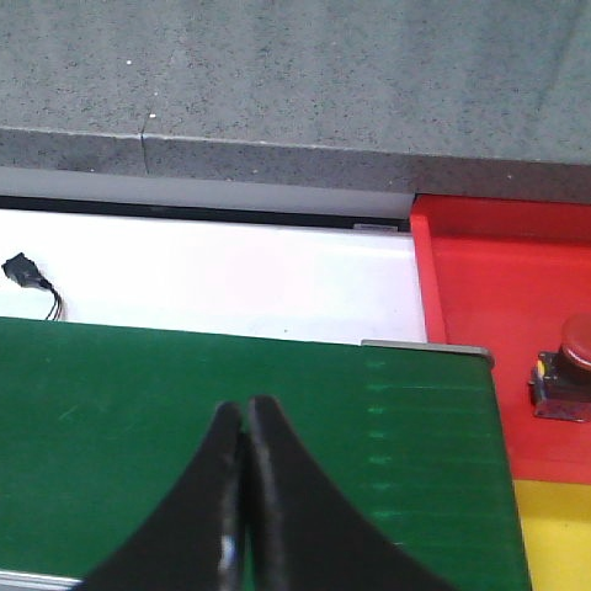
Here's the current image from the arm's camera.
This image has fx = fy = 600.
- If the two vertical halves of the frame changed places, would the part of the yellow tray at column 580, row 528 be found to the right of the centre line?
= no
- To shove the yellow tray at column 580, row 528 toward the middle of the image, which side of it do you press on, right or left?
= right
